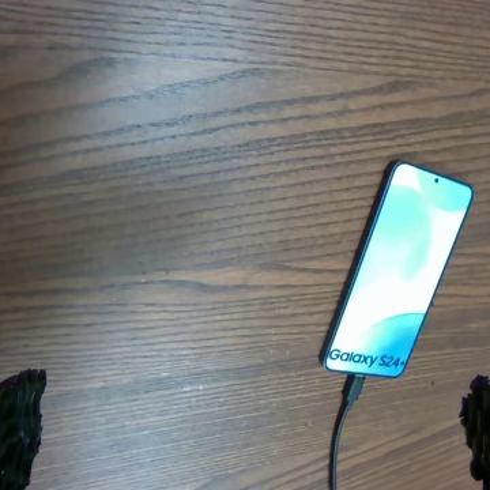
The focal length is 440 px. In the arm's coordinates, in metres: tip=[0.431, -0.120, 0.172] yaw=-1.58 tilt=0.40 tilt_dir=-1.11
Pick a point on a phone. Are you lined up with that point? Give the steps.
Phone: at (422, 199)
Going straight down, the gripper lands at: (152, 224)
Gap right in the image ≈ 0.183 m
Gap up in the image ≈ 0.007 m
Image right, in the arm's axes = (cos(yaw), sin(yaw)) = (cos(-1.58), sin(-1.58)) = (-0.009, -1.000)
Image up, in the arm's axes = (-sin(yaw), cos(yaw)) = (1.000, -0.009)
Move = gap right · image right + gap up · image up = 0.183 · (-0.009, -1.000) + 0.007 · (1.000, -0.009) = (0.005, -0.183) m
Goal = tip + move = (0.431, -0.120) + (0.005, -0.183) = (0.436, -0.303) m
Distance to move = √(0.005² + (-0.183)²) = 0.183 m
Lined up (within 0.02 m)? 0.183 ≥ 0.02, so no
